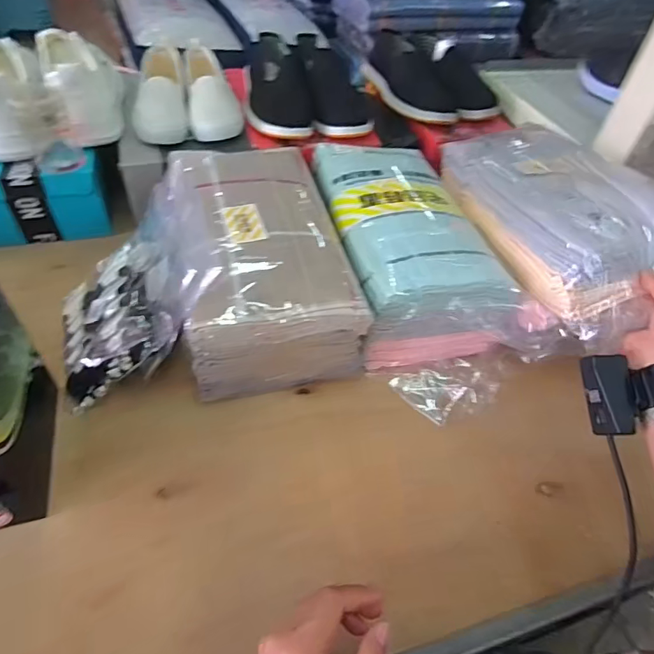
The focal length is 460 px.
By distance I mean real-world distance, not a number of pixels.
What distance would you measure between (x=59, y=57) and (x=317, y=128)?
370 millimetres

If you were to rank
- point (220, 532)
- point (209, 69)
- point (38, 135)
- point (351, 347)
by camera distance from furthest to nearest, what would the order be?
1. point (209, 69)
2. point (38, 135)
3. point (351, 347)
4. point (220, 532)

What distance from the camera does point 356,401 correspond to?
1.743ft

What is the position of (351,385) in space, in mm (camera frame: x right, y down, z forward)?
(29, 69, 539)

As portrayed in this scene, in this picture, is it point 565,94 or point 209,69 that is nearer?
point 209,69

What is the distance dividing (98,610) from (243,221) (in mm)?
386

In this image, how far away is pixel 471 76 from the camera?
2.787ft

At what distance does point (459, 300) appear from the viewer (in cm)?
48.0

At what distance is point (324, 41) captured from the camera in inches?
100.85

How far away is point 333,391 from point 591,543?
29.3 centimetres

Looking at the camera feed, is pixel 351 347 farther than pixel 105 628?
Yes

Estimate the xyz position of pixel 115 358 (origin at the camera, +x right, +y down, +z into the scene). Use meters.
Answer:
(-0.227, 0.034, 0.491)

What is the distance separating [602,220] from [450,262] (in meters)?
0.158

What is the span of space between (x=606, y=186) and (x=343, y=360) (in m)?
0.354

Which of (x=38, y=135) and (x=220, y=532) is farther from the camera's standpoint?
(x=38, y=135)

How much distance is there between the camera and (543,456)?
1.589 feet

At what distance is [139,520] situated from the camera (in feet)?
1.328

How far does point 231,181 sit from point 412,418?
0.361 meters

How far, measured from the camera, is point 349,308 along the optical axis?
1.509 feet

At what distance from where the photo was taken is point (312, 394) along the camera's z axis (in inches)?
20.77

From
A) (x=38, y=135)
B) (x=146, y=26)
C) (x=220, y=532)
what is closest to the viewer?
(x=220, y=532)

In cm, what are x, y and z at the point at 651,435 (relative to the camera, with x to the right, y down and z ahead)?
(28.1, 9.4, 39.2)

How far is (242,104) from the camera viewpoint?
74.7 centimetres
